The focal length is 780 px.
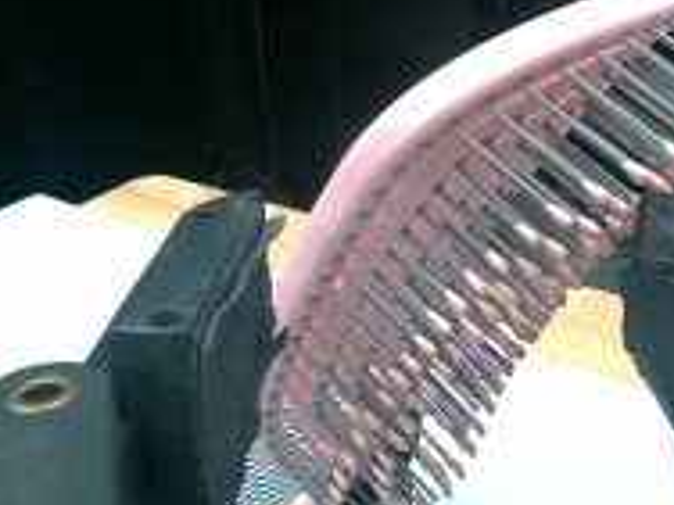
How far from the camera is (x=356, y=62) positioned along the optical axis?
1437 millimetres

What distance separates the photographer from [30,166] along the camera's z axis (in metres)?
1.319

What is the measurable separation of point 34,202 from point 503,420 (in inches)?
15.13

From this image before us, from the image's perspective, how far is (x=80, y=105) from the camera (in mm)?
1353

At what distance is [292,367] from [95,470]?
5.1 cm

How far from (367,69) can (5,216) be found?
3.287 feet

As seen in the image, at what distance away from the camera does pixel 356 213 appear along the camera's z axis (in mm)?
99

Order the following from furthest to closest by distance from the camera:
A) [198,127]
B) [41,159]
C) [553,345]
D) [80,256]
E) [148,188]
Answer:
1. [198,127]
2. [41,159]
3. [148,188]
4. [80,256]
5. [553,345]

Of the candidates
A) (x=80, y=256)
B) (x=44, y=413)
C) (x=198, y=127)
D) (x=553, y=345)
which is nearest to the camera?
(x=44, y=413)

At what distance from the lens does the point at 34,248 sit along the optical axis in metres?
0.504

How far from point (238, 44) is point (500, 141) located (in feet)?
4.514

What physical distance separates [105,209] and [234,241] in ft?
1.686

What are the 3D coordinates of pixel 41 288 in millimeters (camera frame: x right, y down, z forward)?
(-169, 20, 459)

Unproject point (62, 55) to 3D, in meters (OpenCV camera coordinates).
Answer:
(-0.453, -0.329, 1.300)

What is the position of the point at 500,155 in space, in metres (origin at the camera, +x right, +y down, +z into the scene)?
(0.018, -0.011, 0.085)

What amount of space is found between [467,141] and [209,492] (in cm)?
5.0

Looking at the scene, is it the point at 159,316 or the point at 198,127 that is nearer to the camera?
the point at 159,316

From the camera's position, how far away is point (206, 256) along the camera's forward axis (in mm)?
86

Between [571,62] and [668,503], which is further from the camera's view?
[668,503]

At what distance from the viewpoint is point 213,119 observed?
145.9 cm

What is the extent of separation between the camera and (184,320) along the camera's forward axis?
73 millimetres

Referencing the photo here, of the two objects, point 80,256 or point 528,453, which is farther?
point 80,256

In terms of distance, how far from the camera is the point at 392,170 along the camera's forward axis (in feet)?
0.333
